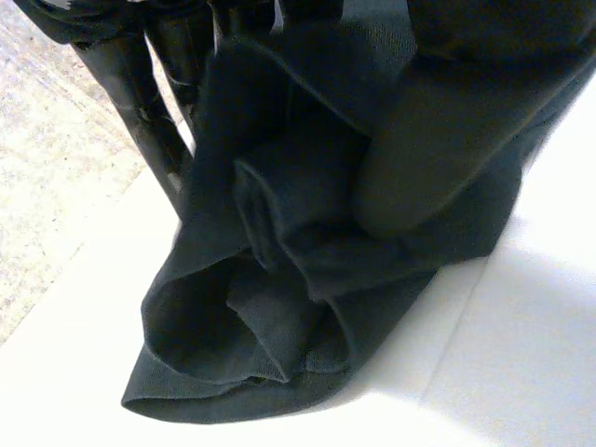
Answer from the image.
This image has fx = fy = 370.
Input: Camera distance of the point at <39, 249>? Tell me briefly.
Output: Close to 0.493 m.
Input: From this vantage point, how far off is the point at <29, 45>? Tell me briefly.
Output: Estimated at 0.458 m.
Input: Range to the point at <46, 105>? Answer in a sentence.
Output: It's roughly 0.476 m from the lens.
Input: Please tell me the depth of the point at <110, 217> as seen from the camera. Answer in a sentence.
Output: It's roughly 0.533 m from the lens.
Input: Depth of the point at <86, 149> from the viewer? Tell me briefly.
Output: About 0.510 m from the camera.
